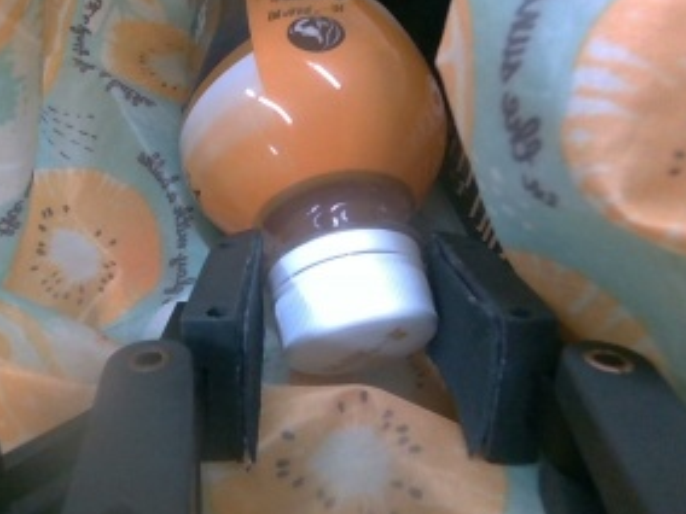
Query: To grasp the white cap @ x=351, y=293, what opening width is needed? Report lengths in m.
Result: About 0.027 meters
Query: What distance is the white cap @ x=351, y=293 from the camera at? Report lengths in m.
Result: About 0.089 meters
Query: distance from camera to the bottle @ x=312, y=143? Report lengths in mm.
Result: About 114 millimeters
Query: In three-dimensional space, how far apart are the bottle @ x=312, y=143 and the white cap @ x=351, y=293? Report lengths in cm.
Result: About 4.0 centimeters
